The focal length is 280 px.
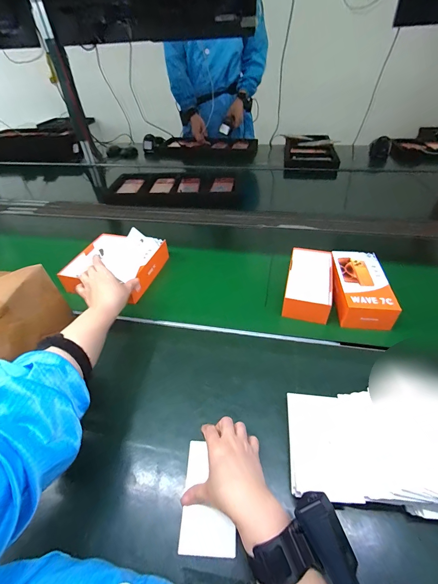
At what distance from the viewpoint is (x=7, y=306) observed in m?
0.412

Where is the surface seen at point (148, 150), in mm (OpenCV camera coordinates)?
(-362, -728, 1441)

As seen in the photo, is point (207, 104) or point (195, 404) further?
point (207, 104)

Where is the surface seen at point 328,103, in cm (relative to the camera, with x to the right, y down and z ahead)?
(54.0, -92.7, 138.2)

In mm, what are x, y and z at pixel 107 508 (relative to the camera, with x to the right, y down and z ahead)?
(-145, 281, 366)

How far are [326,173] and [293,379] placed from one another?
101.9cm

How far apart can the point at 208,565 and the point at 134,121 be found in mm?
1657

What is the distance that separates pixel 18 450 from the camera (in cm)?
26.2

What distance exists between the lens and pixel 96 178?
1414 millimetres

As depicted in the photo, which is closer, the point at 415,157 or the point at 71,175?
the point at 415,157

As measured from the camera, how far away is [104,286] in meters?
0.480

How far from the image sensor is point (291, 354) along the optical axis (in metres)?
0.499

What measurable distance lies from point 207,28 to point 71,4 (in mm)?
525

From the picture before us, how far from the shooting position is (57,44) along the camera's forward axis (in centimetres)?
107.9

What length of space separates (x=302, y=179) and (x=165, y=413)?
43.66 inches

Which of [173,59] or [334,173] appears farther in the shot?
[173,59]

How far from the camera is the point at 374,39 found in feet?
3.759

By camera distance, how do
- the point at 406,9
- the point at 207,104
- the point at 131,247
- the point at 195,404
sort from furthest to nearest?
the point at 207,104 → the point at 406,9 → the point at 131,247 → the point at 195,404

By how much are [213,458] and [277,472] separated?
3.92 inches

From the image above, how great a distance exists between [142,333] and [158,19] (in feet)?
3.585

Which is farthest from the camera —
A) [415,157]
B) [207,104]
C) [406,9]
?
[207,104]

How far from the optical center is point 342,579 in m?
0.254

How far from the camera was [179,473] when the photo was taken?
384mm
